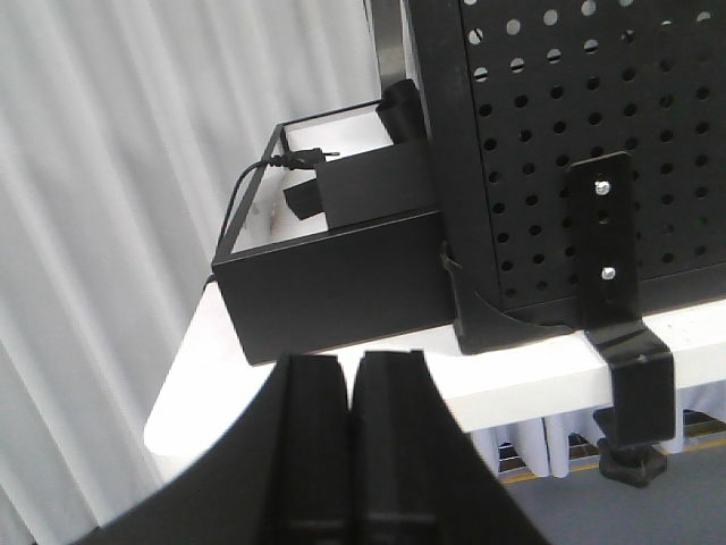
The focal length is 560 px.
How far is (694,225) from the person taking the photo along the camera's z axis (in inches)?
10.95

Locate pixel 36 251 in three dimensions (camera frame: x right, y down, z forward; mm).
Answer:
(-571, 6, 1032)

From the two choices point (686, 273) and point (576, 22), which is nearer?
point (576, 22)

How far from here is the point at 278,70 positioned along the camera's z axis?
969mm

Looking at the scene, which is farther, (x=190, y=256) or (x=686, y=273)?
(x=190, y=256)

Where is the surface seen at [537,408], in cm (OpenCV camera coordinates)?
(9.6, 8.2, 28.7)

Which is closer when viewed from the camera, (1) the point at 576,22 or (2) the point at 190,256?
(1) the point at 576,22

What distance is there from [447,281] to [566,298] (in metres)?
0.064

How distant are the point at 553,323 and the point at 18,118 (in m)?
0.990

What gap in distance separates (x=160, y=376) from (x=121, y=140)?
51.2 cm

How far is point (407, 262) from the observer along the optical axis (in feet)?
1.043

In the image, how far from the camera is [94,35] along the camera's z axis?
927mm

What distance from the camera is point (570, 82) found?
250 mm

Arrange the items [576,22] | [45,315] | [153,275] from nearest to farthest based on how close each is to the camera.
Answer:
[576,22] < [153,275] < [45,315]

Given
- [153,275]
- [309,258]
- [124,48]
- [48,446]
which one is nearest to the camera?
[309,258]

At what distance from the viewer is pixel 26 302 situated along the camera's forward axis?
43.81 inches

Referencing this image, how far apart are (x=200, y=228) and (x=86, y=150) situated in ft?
0.779

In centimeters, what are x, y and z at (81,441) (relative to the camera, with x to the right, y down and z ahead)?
(-57.7, 41.6, 121.7)

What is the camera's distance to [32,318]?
1.125m

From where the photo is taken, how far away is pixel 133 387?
117.1cm

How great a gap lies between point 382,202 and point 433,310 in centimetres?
7.1

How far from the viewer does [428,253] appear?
1.035 feet

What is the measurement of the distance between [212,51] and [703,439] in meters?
1.220
